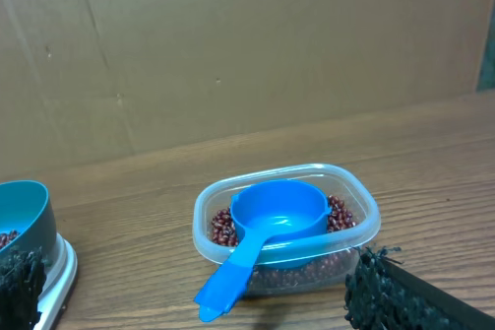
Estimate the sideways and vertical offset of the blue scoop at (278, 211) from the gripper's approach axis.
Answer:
8.0 cm right / 12.5 cm down
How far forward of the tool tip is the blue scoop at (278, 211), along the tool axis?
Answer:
20.7 cm
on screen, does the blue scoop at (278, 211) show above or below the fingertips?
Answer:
above
